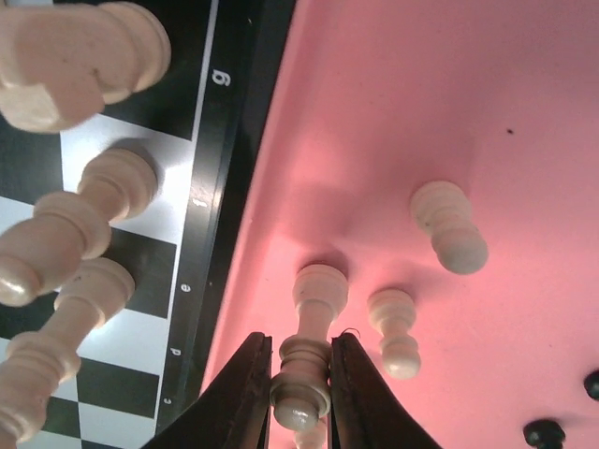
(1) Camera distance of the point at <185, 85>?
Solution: 8.1 centimeters
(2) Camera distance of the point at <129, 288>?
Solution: 11.0 centimeters
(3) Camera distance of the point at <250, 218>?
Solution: 10.0 centimeters
